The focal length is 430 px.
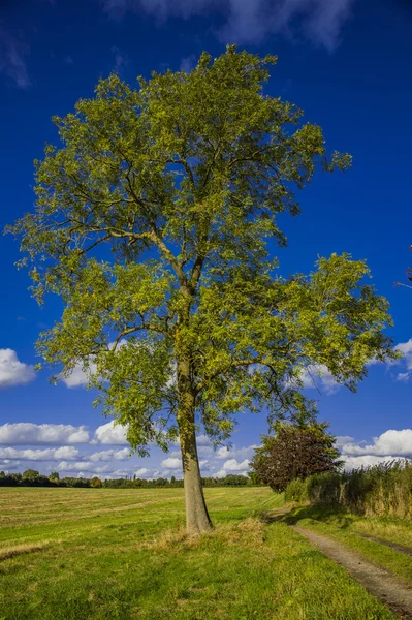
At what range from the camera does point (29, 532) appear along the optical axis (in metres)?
32.0

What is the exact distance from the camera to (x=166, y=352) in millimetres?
17781

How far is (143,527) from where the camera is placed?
974 inches

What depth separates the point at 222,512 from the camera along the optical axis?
120 feet

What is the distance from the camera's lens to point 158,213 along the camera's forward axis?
2419 centimetres

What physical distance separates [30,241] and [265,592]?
19111mm

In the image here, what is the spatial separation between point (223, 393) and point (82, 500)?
6145 centimetres

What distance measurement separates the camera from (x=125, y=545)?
17703 millimetres

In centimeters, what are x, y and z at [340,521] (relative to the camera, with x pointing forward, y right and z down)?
(2233, 696, 1095)

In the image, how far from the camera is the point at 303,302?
57.7 ft

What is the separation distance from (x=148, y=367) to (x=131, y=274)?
387 centimetres

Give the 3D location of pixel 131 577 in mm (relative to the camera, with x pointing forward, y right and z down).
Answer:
(11766, -2032, 7294)

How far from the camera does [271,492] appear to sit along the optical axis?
256 ft

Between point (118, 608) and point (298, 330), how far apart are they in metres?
10.8

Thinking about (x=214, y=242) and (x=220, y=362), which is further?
(x=214, y=242)

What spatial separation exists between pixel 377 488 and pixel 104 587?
18.3 metres

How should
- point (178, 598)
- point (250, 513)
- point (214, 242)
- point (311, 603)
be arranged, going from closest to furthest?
1. point (311, 603)
2. point (178, 598)
3. point (214, 242)
4. point (250, 513)

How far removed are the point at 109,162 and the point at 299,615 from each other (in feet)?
64.0

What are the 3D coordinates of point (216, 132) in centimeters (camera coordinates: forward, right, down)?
(2233, 54, -918)

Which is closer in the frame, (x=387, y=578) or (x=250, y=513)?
(x=387, y=578)

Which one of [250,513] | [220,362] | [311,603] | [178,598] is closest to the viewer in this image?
[311,603]

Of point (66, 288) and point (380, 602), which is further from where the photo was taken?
point (66, 288)

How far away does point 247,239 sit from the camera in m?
20.3
